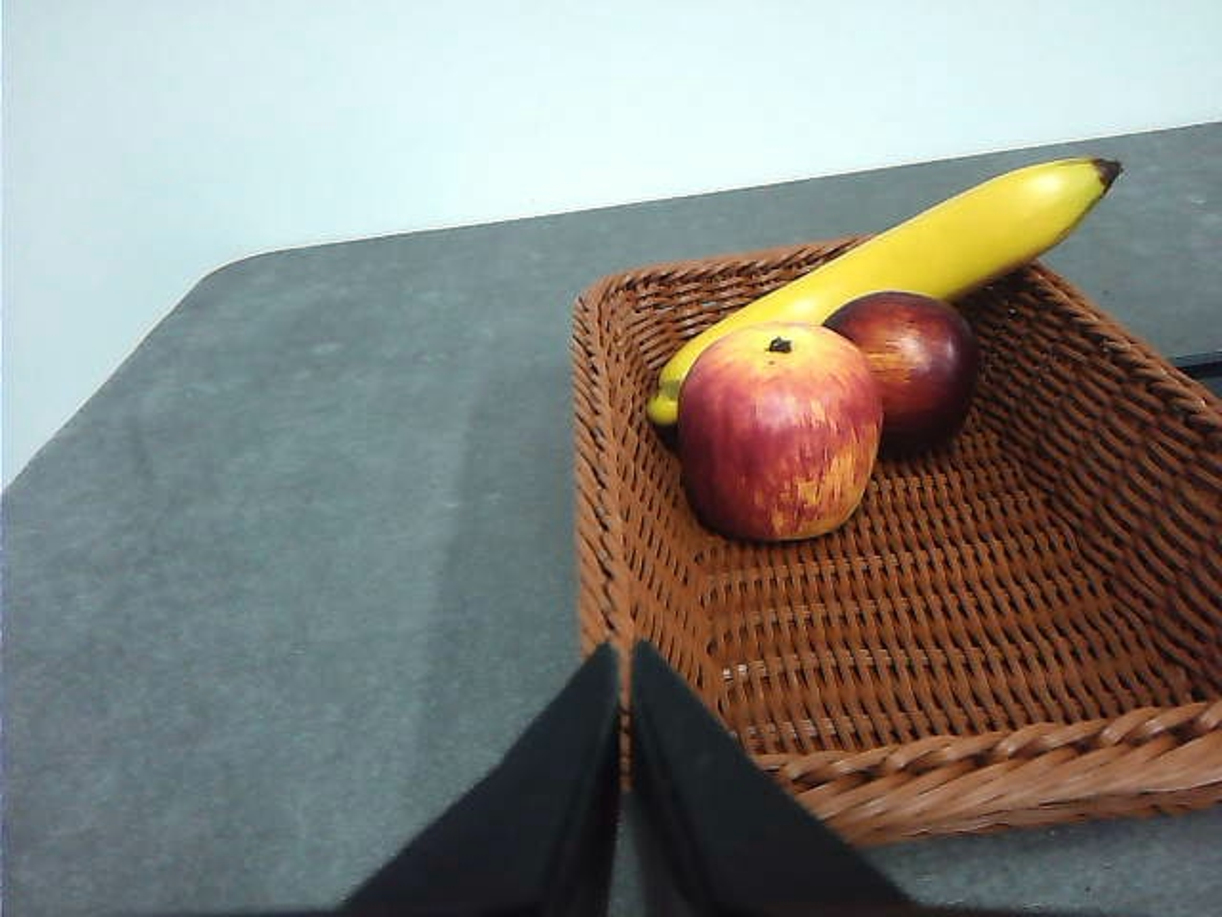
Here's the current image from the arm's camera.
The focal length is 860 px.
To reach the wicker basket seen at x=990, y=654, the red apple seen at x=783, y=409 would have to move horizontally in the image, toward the right.
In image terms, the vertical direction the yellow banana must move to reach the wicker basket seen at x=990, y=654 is down.
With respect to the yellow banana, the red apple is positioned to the left in the frame.
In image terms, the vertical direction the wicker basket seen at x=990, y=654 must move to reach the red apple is up.
